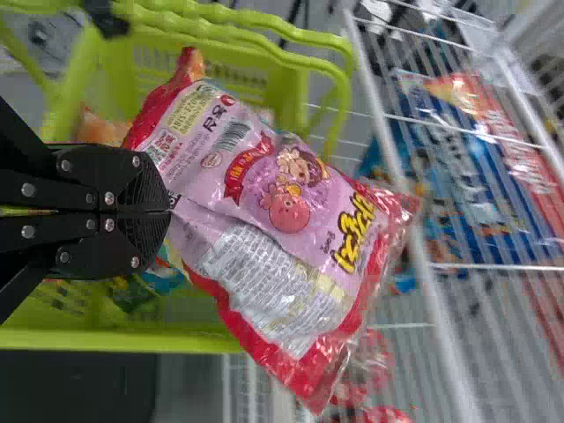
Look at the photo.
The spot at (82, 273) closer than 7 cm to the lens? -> No
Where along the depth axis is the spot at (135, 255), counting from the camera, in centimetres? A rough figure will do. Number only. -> 15
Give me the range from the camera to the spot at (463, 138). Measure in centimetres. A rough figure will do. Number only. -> 44
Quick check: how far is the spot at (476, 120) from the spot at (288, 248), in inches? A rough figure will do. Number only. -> 15
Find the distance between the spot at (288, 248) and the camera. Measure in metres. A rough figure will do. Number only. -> 0.19
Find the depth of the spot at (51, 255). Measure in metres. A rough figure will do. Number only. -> 0.12
